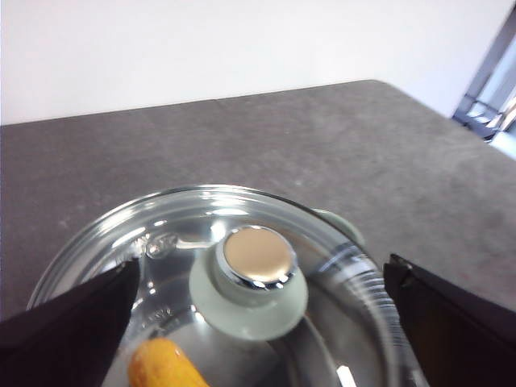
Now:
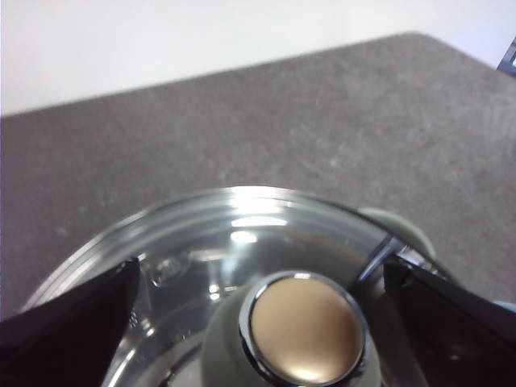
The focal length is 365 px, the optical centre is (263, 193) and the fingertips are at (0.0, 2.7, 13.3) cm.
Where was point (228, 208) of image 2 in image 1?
[210, 200]
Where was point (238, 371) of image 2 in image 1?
[218, 291]
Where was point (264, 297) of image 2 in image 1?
[233, 237]
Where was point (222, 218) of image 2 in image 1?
[205, 207]
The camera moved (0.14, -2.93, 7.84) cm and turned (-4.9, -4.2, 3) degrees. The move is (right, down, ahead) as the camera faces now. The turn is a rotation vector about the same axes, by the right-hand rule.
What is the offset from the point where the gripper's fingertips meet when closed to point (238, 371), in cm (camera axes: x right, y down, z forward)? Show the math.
Same point in image 1: (218, 291)
Lens distortion: small
Corrected for the turn = (218, 291) rotated by (4.9, 4.2, -3) degrees = (250, 259)
Shift in y = 259 - 371 = -112 px
Pixels from centre = 259 - 193 = 66 px
Depth = (focal length × move down - pixels from centre × move ahead) / shift = (365 × (-2.93) - 66 × 7.84) / (-112) = (-1069.45 - 517.44) / (-112) = -1586.89 / (-112) = 14.2 cm
Right of the camera = (x - centre x) × depth / focal length = (238 - 263) × 14.2 / 365 = -1.0 cm
Down from the camera = (y - centre y) × depth / focal length = (371 - 193) × 14.2 / 365 = 6.9 cm
Offset = (right, down, depth) - fingertips = (-1.0, 6.9, 14.2) - (0.0, 2.7, 13.3) = (-1.0, 4.2, 0.9) cm
Between the fingers? no
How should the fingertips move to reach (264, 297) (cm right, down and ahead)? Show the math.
Same point in image 1: (233, 237)
Lens distortion: small
Corrected for the turn = (233, 237) rotated by (4.9, 4.2, -3) degrees = (261, 206)
Shift in y = 206 - 297 = -91 px
Pixels from centre = 206 - 193 = 13 px
Depth = (focal length × move down - pixels from centre × move ahead) / shift = (365 × (-2.93) - 13 × 7.84) / (-91) = (-1069.45 - 101.92) / (-91) = -1171.37 / (-91) = 12.9 cm
Right of the camera = (x - centre x) × depth / focal length = (264 - 263) × 12.9 / 365 = 0.0 cm
Down from the camera = (y - centre y) × depth / focal length = (297 - 193) × 12.9 / 365 = 3.7 cm
Offset = (right, down, depth) - fingertips = (0.0, 3.7, 12.9) - (0.0, 2.7, 13.3) = (0.0, 1.0, -0.4) cm
Between the fingers? yes
